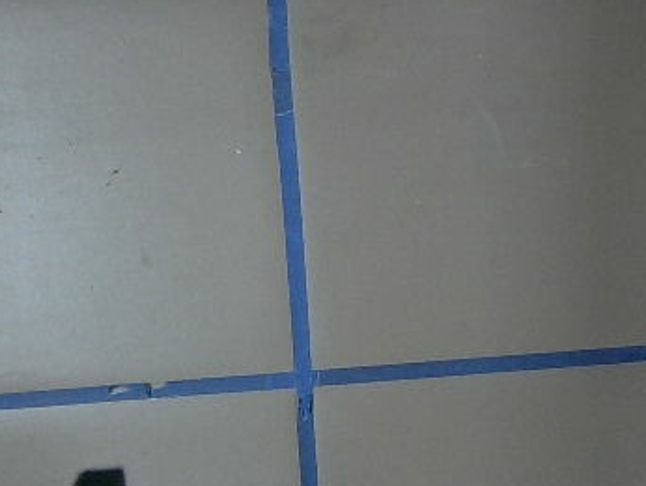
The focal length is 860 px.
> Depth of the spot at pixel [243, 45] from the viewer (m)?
0.448 m
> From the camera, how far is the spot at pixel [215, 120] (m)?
0.459 m
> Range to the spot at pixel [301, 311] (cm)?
49.4 cm
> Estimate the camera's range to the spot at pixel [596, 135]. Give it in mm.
467 mm
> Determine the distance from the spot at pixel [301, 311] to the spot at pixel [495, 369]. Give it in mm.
118 mm
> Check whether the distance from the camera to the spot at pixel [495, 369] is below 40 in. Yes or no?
Yes
